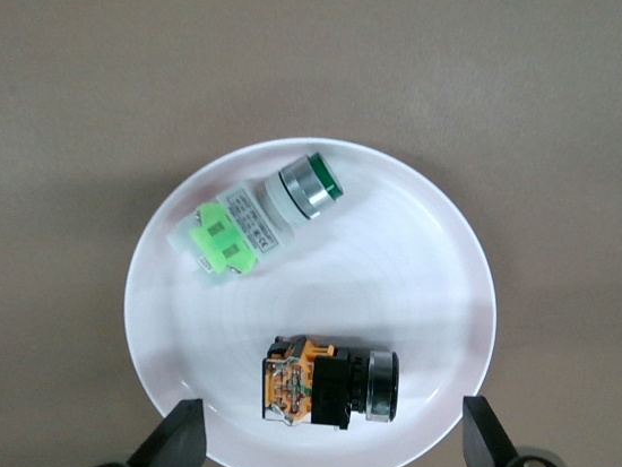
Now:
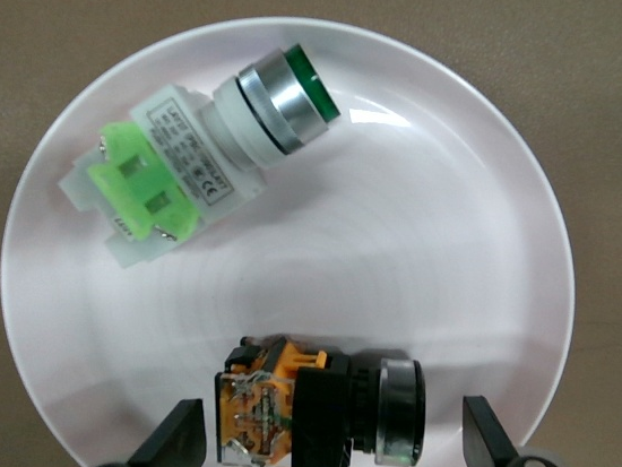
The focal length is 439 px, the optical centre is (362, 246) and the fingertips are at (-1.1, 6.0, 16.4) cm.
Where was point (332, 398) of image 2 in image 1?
[338, 375]
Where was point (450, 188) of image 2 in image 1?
[415, 236]
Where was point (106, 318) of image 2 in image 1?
[189, 320]
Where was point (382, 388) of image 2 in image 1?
[371, 370]
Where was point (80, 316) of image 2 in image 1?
[171, 319]
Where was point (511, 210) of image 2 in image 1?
[455, 251]
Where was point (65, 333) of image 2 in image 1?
[161, 330]
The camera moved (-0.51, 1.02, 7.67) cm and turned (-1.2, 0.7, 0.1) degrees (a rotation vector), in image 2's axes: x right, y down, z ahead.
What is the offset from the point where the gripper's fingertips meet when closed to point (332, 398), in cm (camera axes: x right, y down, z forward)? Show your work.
Match in image 1: (338, 375)
Lens distortion: small
Corrected for the turn = (338, 375) rotated by (1.2, -0.7, -0.1) degrees = (333, 365)
Shift in y = 365 - 398 = -33 px
Pixels from centre = 365 - 246 = 119 px
Depth = (focal length · move down - pixels from centre · move ahead) / shift = (439 · 1.02 - 119 · 7.67) / (-33) = (447.78 - 912.73) / (-33) = -464.95 / (-33) = 14.1 cm
Right of the camera = (x - centre x) · depth / focal length = (332 - 362) · 14.1 / 439 = -1.0 cm
Down from the camera = (y - centre y) · depth / focal length = (398 - 246) · 14.1 / 439 = 4.9 cm
Offset = (right, down, depth) - fingertips = (-1.0, 4.9, 14.1) - (-1.1, 6.0, 16.4) = (0.1, -1.1, -2.3) cm
Between the fingers? maybe
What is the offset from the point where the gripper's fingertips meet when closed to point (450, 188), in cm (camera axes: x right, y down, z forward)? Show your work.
Match in image 1: (415, 236)
Lens distortion: small
Corrected for the turn = (415, 236) rotated by (1.2, -0.7, -0.1) degrees = (410, 227)
Shift in x = 410 - 450 = -40 px
Pixels from centre = 410 - 362 = 48 px
Depth = (focal length · move right - pixels from centre · move ahead) / shift = (439 · (-0.51) - 48 · 7.67) / (-40) = (-223.89 - 368.16) / (-40) = -592.05 / (-40) = 14.8 cm
Right of the camera = (x - centre x) · depth / focal length = (450 - 362) · 14.8 / 439 = 3.0 cm
Down from the camera = (y - centre y) · depth / focal length = (188 - 246) · 14.8 / 439 = -2.0 cm
Offset = (right, down, depth) - fingertips = (3.0, -2.0, 14.8) - (-1.1, 6.0, 16.4) = (4.1, -8.0, -1.6) cm
Between the fingers? no
